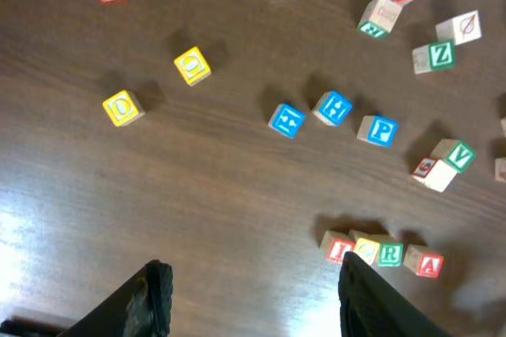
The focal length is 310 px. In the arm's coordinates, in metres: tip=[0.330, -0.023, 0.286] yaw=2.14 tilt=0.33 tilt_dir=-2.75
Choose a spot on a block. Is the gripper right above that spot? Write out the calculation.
Block: at (124, 109)
Spot straight below the gripper: (229, 162)
Error right in the image ≈ -0.119 m
Error up in the image ≈ 0.063 m
Image right, in the arm's axes = (cos(yaw), sin(yaw)) = (cos(2.14), sin(2.14)) = (-0.539, 0.842)
Image up, in the arm's axes = (-sin(yaw), cos(yaw)) = (-0.842, -0.539)
Move = error right * image right + error up * image up = -0.119 * (-0.539, 0.842) + 0.063 * (-0.842, -0.539) = (0.011, -0.134) m
Target = tip + move = (0.330, -0.023) + (0.011, -0.134) = (0.341, -0.157) m
Length of the move = sqrt(0.011^2 + (-0.134)^2) = 0.134 m
Lined up (within 0.02 m)? 0.134 >= 0.02, so no
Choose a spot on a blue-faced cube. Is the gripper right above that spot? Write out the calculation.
Blue-faced cube: at (287, 120)
Spot straight below the gripper: (229, 162)
Error right in the image ≈ 0.066 m
Error up in the image ≈ 0.053 m
Image right, in the arm's axes = (cos(yaw), sin(yaw)) = (cos(2.14), sin(2.14)) = (-0.539, 0.842)
Image up, in the arm's axes = (-sin(yaw), cos(yaw)) = (-0.842, -0.539)
Move = error right * image right + error up * image up = 0.066 * (-0.539, 0.842) + 0.053 * (-0.842, -0.539) = (-0.080, 0.027) m
Target = tip + move = (0.330, -0.023) + (-0.080, 0.027) = (0.250, 0.004) m
Length of the move = sqrt((-0.080)^2 + 0.027^2) = 0.084 m
Lined up (within 0.02 m)? 0.084 >= 0.02, so no
